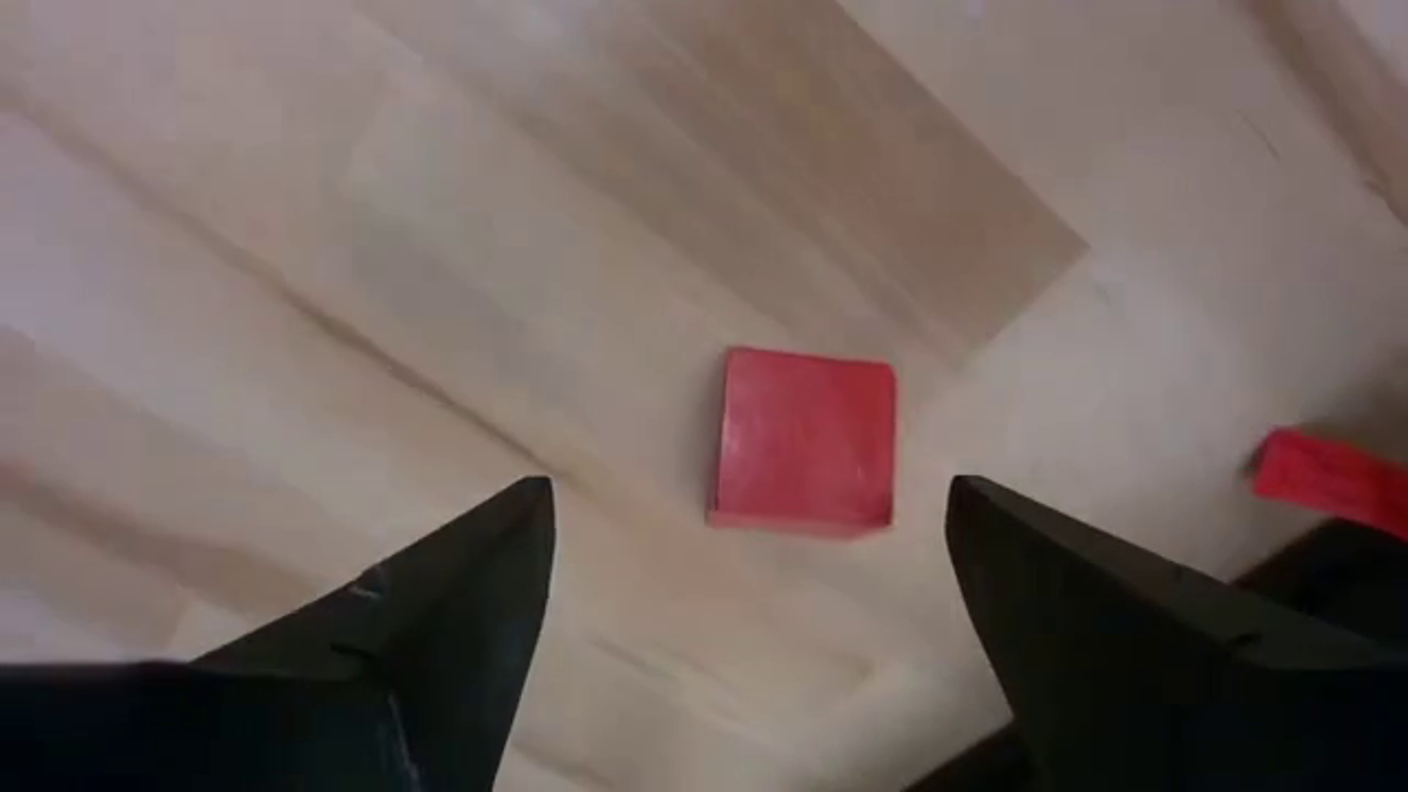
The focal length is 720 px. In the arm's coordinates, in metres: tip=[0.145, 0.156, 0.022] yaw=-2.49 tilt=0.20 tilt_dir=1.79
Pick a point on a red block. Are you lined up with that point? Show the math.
Red block: pixel (808, 405)
Spot straight below the gripper: (769, 450)
Gap right in the picture ≈ 0.006 m
Gap up in the picture ≈ 0.007 m
Picture right, in the arm's axes = (cos(yaw), sin(yaw)) = (cos(-2.49), sin(-2.49)) = (-0.795, -0.606)
Picture up, in the arm's axes = (-sin(yaw), cos(yaw)) = (0.606, -0.795)
Move = gap right · picture right + gap up · picture up = 0.006 · (-0.795, -0.606) + 0.007 · (0.606, -0.795) = (-0.001, -0.009) m
New position = tip + move = (0.145, 0.156) + (-0.001, -0.009) = (0.144, 0.147) m
Distance to move = √((-0.001)² + (-0.009)²) = 0.009 m
Lined up (within 0.02 m)? 0.009 < 0.02, so yes
